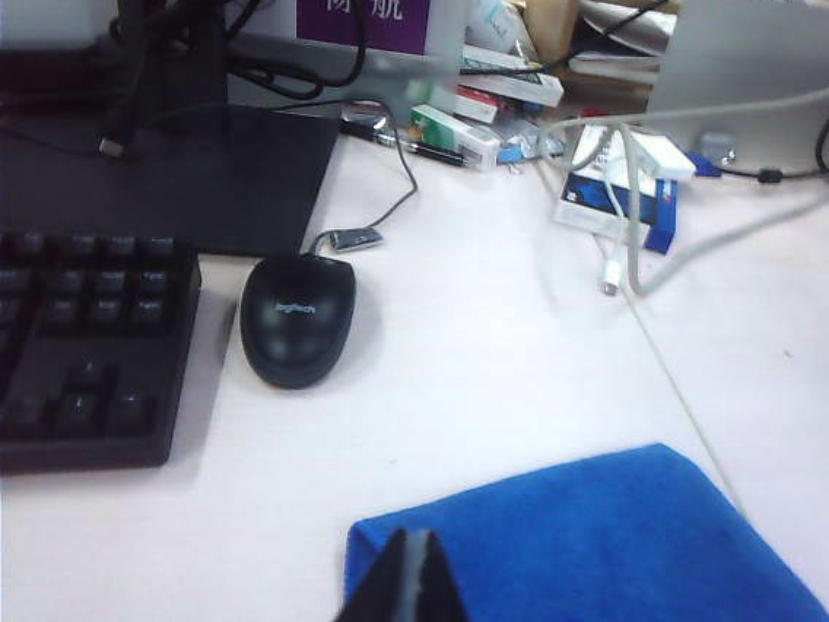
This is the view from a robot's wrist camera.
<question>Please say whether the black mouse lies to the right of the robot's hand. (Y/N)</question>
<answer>N</answer>
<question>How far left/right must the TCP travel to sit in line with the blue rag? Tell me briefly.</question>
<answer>My estimate is 7.3 cm right.</answer>
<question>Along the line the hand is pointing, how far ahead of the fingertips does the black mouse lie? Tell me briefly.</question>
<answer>24.7 cm more.</answer>
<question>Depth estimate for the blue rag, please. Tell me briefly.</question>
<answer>Depth: 30.0 cm.</answer>
